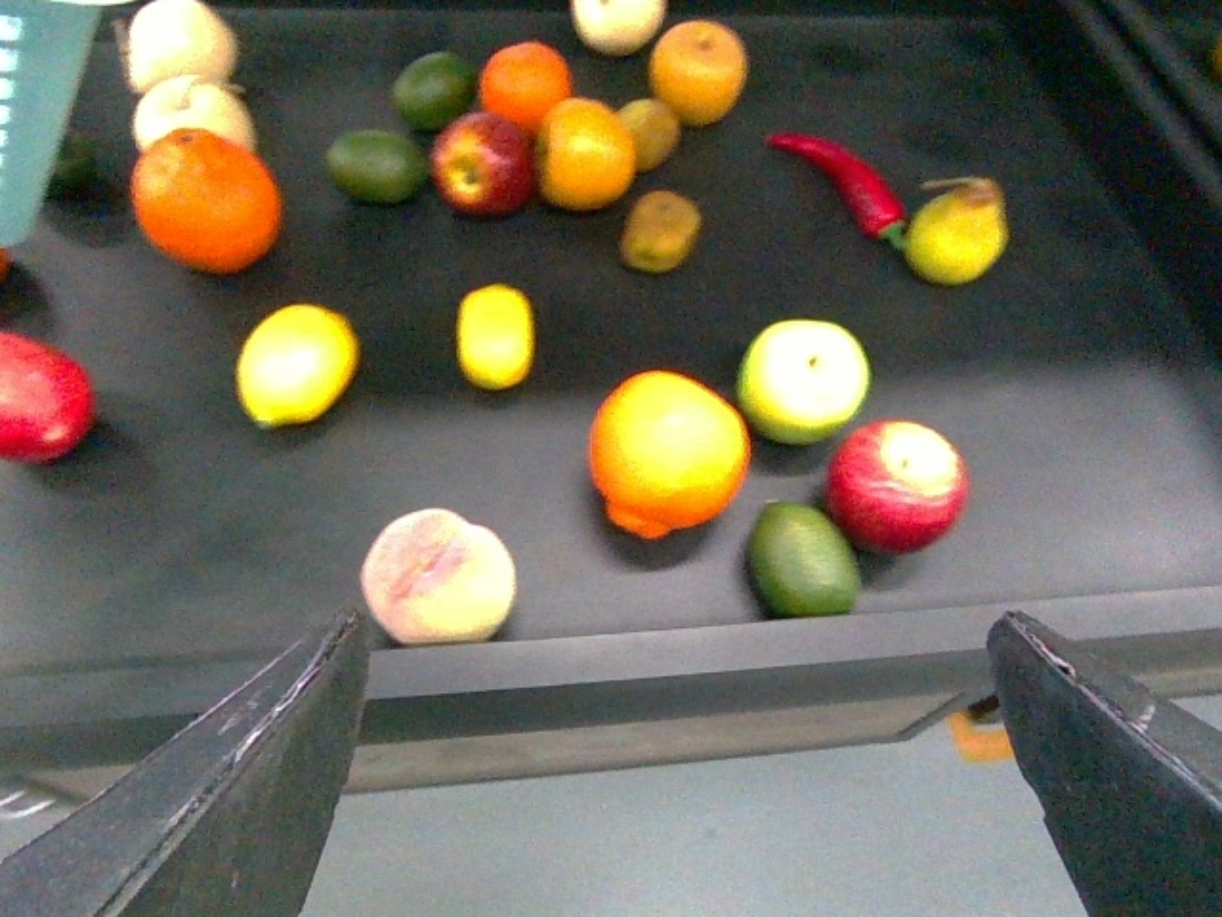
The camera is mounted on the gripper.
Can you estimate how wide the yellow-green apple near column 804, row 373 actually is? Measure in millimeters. 83 millimeters
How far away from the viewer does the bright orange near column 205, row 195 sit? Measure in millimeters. 508 millimeters
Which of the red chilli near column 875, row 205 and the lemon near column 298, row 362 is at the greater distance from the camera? the red chilli
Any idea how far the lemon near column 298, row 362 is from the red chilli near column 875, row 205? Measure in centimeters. 46.7 centimeters
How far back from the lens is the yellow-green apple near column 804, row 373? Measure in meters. 0.474 meters
